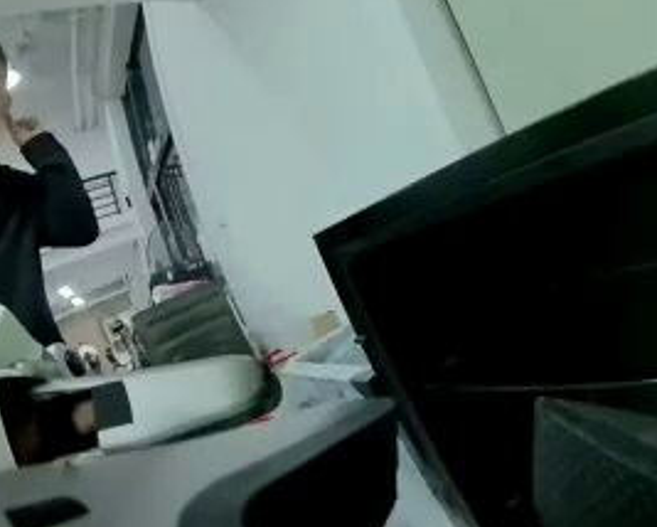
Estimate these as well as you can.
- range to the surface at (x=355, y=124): 3.9 ft
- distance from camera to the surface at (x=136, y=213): 19.0 ft
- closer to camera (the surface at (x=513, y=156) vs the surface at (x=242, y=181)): the surface at (x=513, y=156)
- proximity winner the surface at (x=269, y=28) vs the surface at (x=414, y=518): the surface at (x=414, y=518)
